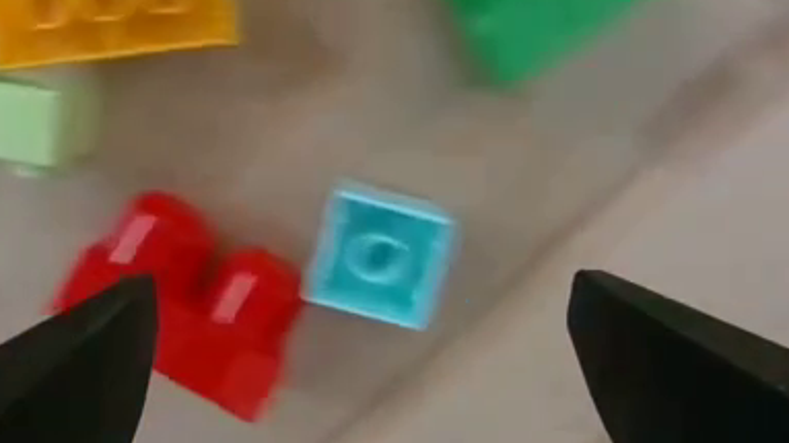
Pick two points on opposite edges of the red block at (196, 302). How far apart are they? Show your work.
True span ≈ 6.0 cm
Edge pixels: (97, 242), (284, 355)
Span in the image = √((284 - 97)² + (355 - 242)²) = 218 px
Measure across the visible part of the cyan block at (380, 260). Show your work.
True span ≈ 3.4 cm
Edge pixels: (366, 318), (398, 194)
Span in the image = √((398 - 366)² + (318 - 194)²) = 128 px
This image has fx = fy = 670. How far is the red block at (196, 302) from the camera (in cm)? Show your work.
Distance = focal length · true span / span in the image = 670 · 6.0 / 218 = 18.4 cm
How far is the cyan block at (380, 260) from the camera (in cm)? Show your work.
Distance = focal length · true span / span in the image = 670 · 3.4 / 128 = 17.8 cm
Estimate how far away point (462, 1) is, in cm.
16.4
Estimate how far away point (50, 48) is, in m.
0.174
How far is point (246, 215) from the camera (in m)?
0.201
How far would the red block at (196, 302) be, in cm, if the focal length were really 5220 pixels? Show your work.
Distance = focal length · true span / span in the image = 5220 · 6.0 / 218 = 143.7 cm
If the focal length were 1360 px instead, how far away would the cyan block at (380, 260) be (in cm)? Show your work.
Distance = focal length · true span / span in the image = 1360 · 3.4 / 128 = 36.1 cm
